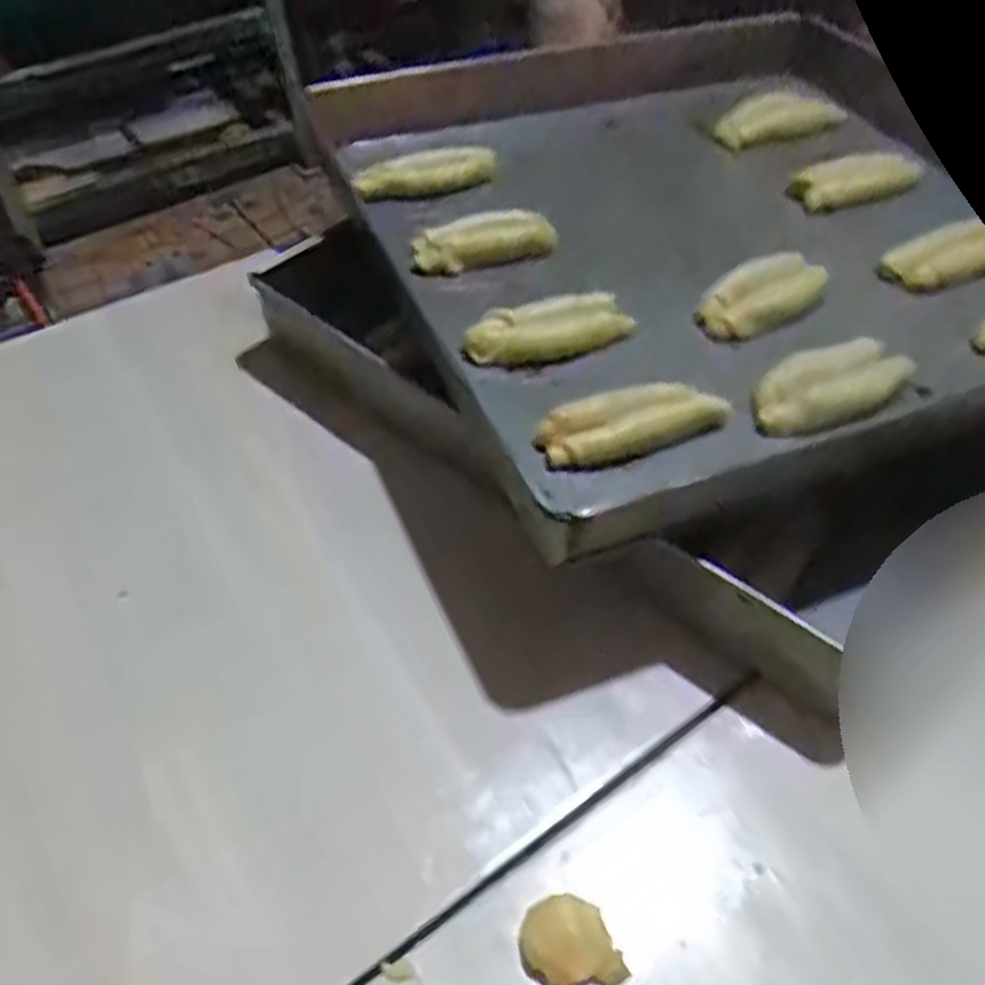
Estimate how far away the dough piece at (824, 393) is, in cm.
51.7
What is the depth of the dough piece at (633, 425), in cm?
49.2
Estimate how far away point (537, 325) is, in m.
0.538
